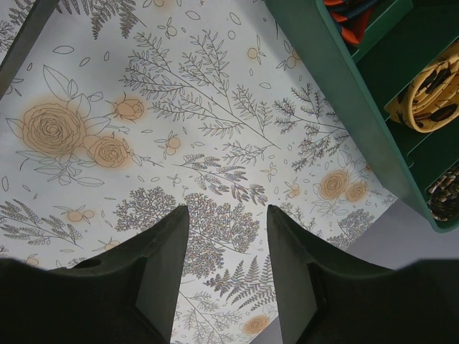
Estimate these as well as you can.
How far would the fingers have to move in a straight line to touch the green compartment tray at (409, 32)? Around 21.9 cm.
